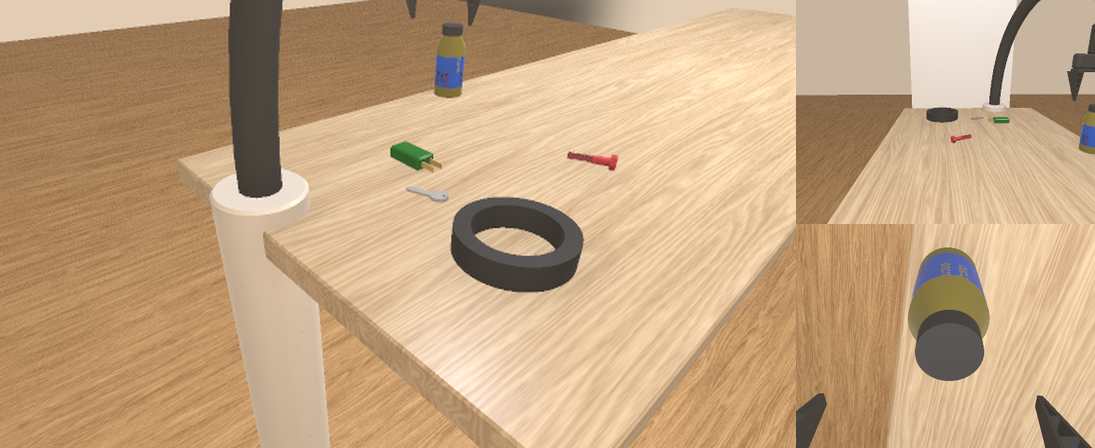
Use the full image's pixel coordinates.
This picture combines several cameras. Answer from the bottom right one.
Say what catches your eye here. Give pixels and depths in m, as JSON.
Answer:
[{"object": "bottle", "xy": [948, 315], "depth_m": 0.126}]

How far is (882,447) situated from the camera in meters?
1.33

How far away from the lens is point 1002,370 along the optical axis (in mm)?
259

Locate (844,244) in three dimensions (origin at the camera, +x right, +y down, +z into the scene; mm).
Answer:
(-301, -275, 881)

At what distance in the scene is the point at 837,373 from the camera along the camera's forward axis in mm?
1126

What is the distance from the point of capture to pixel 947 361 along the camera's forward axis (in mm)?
130

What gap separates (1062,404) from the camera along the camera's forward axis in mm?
279

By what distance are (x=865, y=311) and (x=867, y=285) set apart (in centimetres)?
9.3

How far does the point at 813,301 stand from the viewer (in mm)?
975

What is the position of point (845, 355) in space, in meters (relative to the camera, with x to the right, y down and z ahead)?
(-0.362, 0.068, 1.083)

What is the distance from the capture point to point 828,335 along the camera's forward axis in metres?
1.04

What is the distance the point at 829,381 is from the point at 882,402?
0.22m

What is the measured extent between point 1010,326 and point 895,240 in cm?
72.5

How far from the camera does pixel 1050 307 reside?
8.96 inches
